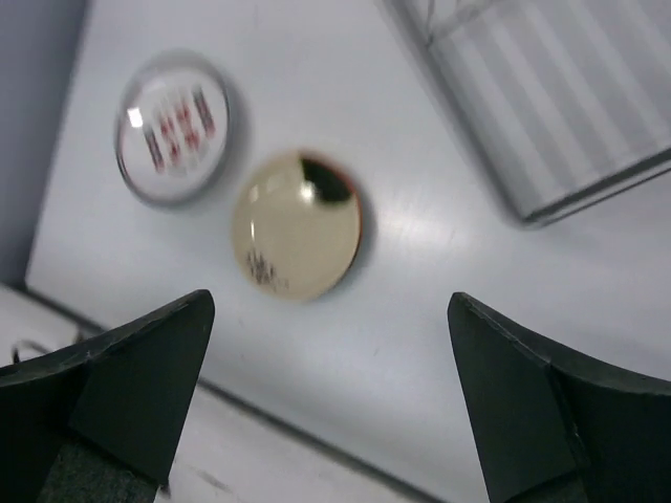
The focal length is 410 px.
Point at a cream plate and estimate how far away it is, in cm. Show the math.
Position in the image: (297, 217)
Edge pixels: (255, 283), (339, 171)
Apparent size = sqrt((339 - 255)**2 + (283 - 171)**2) = 140 px
Physical size ~ 16.0 cm
Depth = focal length * physical size / apparent size = 410 * 16.0 / 140 = 46.9 cm
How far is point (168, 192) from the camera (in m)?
0.521
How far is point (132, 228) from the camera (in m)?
0.561
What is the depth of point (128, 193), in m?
0.570
